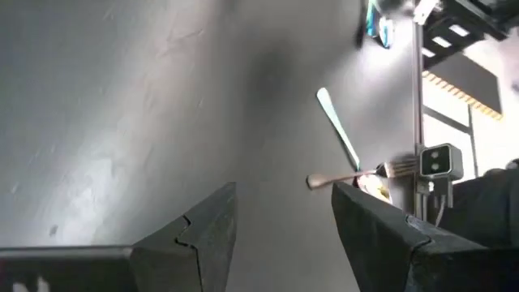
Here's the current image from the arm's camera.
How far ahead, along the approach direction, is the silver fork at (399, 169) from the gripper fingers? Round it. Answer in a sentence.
Along the tool axis, the silver fork at (399, 169) sits beyond the tool tip by 0.24m.
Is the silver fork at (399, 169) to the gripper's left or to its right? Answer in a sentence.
In the photo, the silver fork at (399, 169) is found to the right of the gripper.
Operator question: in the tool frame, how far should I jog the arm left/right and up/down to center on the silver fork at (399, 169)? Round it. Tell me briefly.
It's 0.18m right and 0.10m down.
